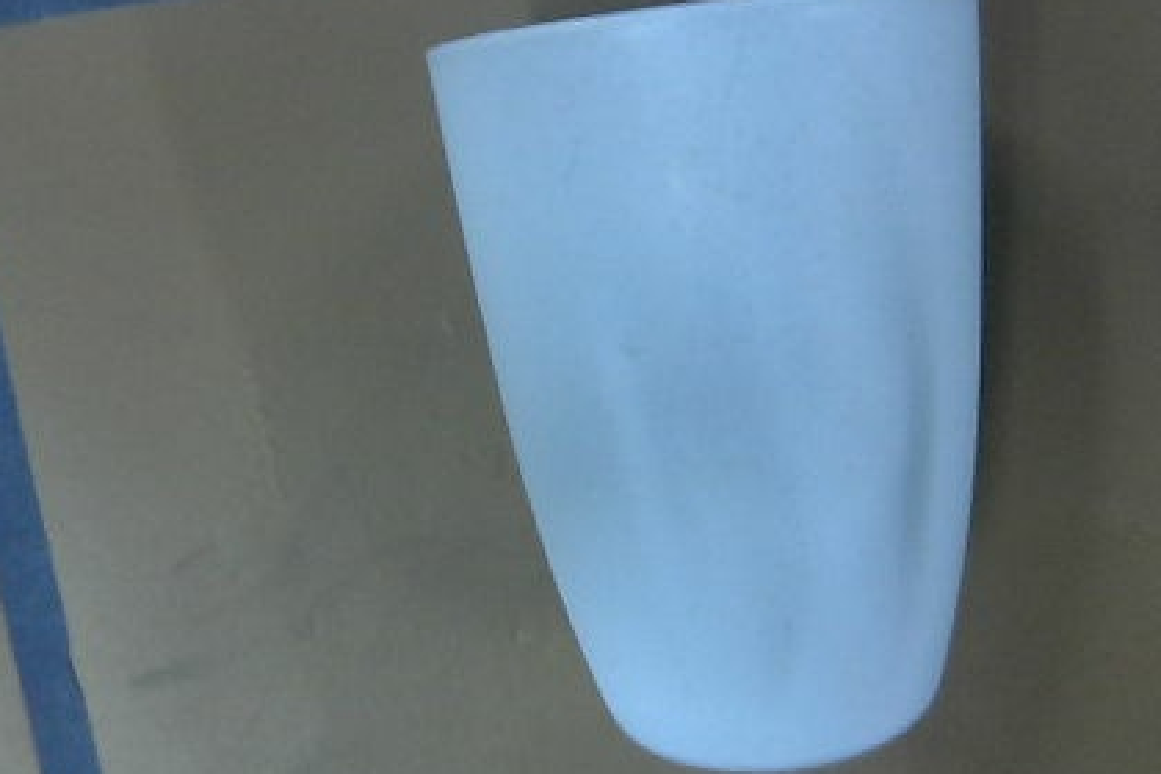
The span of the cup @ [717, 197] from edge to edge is 6.7 centimetres.
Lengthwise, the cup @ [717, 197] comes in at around 10.3 centimetres.
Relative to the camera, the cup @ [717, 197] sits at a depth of 15.9 centimetres.
